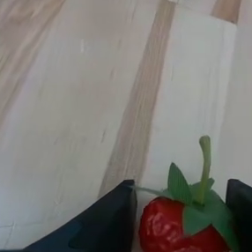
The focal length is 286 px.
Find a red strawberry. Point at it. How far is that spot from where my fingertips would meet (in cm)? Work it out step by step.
Where the fingertips would meet: at (178, 193), depth ~ 11.0 cm
Red strawberry: at (183, 241), depth ~ 8.9 cm
Forward = object depth - fingertip depth = 8.9 - 11.0 = -2.1 cm
Right of the fingertips ~ 0.0 cm
Down from the fingertips ~ 1.1 cm
Distance = sqrt(forward**2 + right**2 + down**2) = sqrt((-2.1)**2 + 0.0**2 + 1.1**2) = 2.4 cm
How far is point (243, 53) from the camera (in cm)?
14.0
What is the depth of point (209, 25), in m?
0.142
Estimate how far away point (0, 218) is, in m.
0.097
